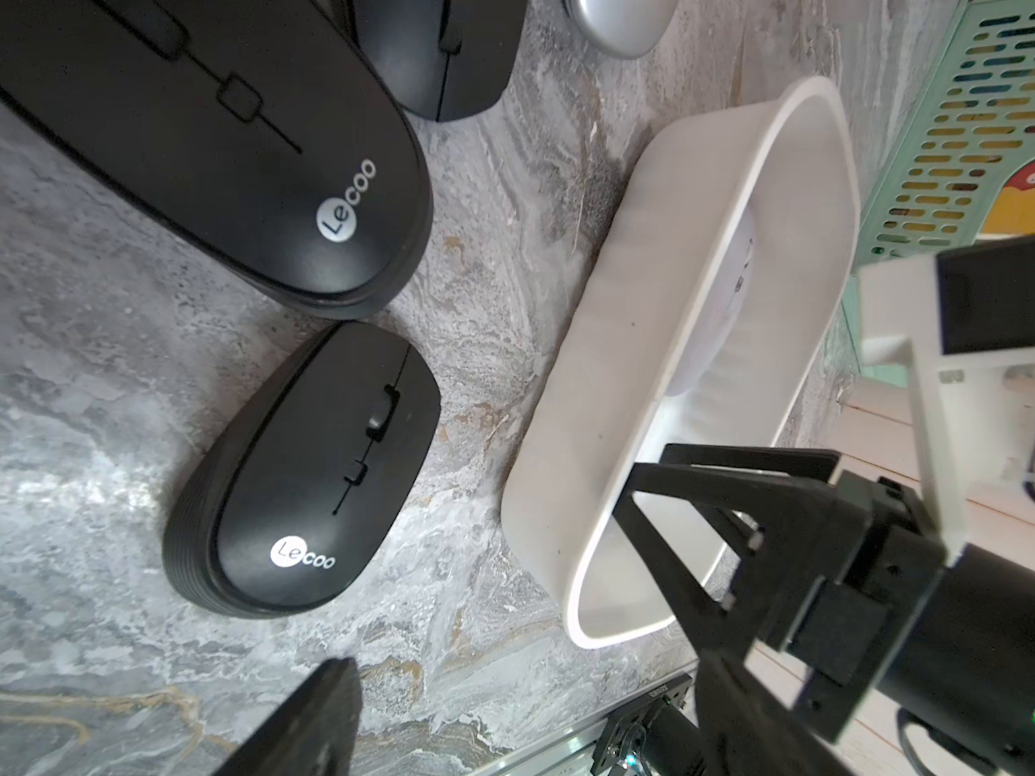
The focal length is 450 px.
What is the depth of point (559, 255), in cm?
20.1
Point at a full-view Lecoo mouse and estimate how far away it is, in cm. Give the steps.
Location: (289, 503)
Edge pixels: (231, 422), (385, 534)
Apparent span = sqrt((385 - 231)^2 + (534 - 422)^2) = 190 px
True span ≈ 5.7 cm
Depth = focal length * true span / apparent span = 450 * 5.7 / 190 = 13.5 cm
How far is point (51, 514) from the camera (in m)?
0.12
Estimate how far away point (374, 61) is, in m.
0.12
